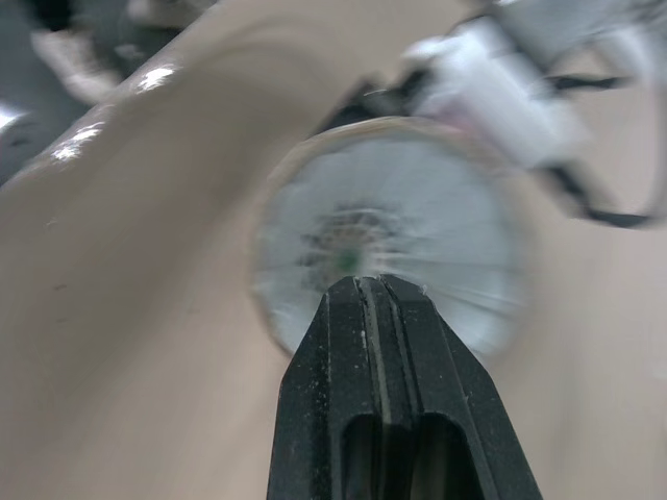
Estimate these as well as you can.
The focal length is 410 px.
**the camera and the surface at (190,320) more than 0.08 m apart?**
Yes.

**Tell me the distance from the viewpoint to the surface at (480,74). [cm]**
14.2 cm.

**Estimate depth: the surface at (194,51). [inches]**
9.9 in.

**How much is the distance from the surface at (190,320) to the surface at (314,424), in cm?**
15.0 cm.

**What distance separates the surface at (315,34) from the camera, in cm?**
28.6 cm.

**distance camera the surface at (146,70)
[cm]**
23.7 cm.

